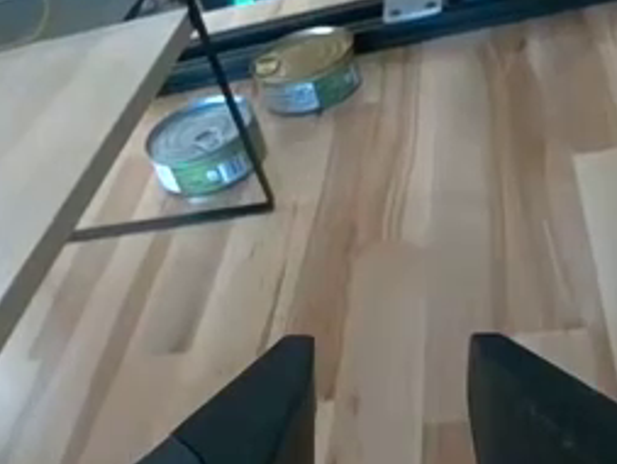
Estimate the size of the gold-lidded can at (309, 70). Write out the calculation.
True span ~ 7.7 cm
Endpoints: (255, 80), (351, 63)
Span in pixels = sqrt((351 - 255)**2 + (80 - 63)**2) = 97 px
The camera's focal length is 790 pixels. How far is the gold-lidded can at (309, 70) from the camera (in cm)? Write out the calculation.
Distance = focal length * true span / span in pixels = 790 * 7.7 / 97 = 62.7 cm
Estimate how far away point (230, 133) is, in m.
0.563
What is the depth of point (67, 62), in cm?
44.1
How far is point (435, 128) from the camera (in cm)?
55.5
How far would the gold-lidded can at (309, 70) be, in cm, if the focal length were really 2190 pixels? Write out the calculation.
Distance = focal length * true span / span in pixels = 2190 * 7.7 / 97 = 173.8 cm
